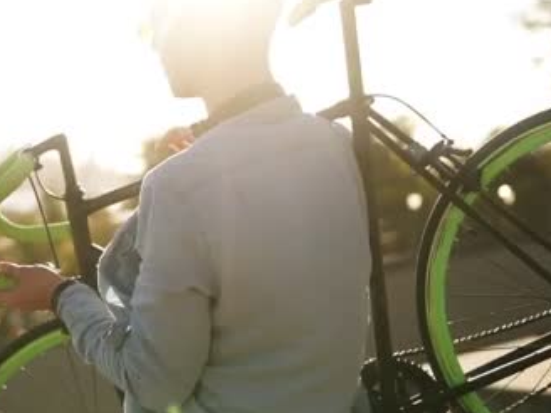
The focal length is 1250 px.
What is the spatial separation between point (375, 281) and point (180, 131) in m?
0.54

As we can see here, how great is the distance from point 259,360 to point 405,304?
51.0 inches

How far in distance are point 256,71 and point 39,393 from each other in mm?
1318

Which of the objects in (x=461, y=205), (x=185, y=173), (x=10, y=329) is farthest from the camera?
(x=10, y=329)

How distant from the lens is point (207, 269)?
2.01 m

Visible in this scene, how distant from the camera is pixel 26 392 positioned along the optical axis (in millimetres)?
3054

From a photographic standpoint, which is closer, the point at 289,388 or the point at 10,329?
the point at 289,388

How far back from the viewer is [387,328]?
271 centimetres

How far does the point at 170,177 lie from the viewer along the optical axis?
1994 millimetres

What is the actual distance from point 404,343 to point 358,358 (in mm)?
808

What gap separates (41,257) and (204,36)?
1966 inches

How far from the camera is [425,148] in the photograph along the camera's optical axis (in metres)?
2.69

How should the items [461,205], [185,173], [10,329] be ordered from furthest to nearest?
[10,329], [461,205], [185,173]

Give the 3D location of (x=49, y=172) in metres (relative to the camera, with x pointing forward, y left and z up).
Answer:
(2.92, 0.53, 0.08)

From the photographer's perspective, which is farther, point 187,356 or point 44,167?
point 44,167

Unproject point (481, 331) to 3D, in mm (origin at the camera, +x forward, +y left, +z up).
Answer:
(2882, -468, -286)

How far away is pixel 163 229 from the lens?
6.49 feet

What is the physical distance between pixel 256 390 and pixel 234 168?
39cm

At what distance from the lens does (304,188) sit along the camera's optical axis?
2.07 metres

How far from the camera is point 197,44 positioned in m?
2.03

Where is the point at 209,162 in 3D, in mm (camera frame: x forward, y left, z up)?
(2000, 106, 71)

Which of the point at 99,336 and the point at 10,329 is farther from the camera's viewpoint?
the point at 10,329

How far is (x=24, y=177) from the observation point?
283 centimetres
